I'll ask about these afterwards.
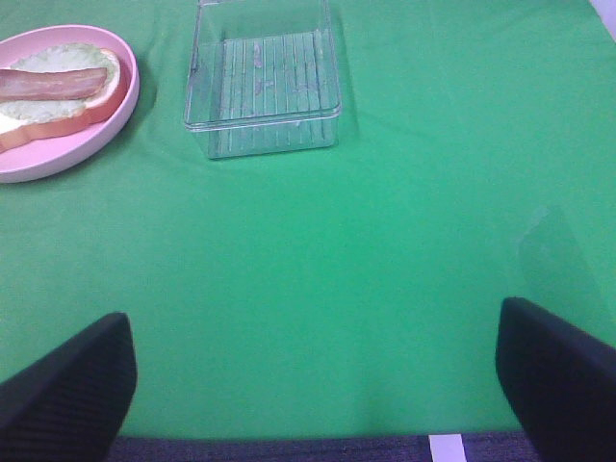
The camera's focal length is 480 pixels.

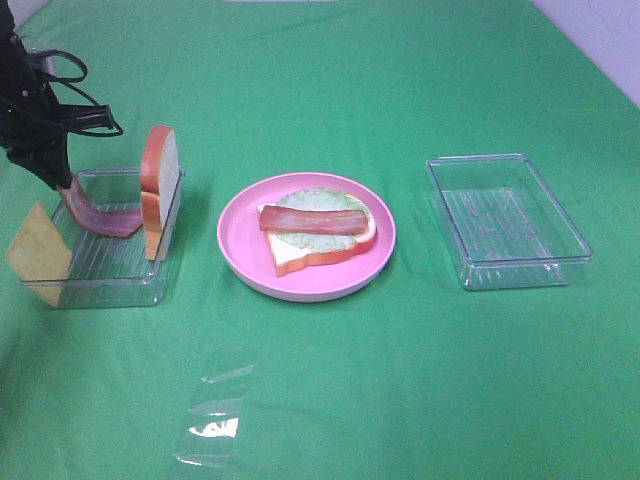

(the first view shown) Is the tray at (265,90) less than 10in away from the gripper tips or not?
no
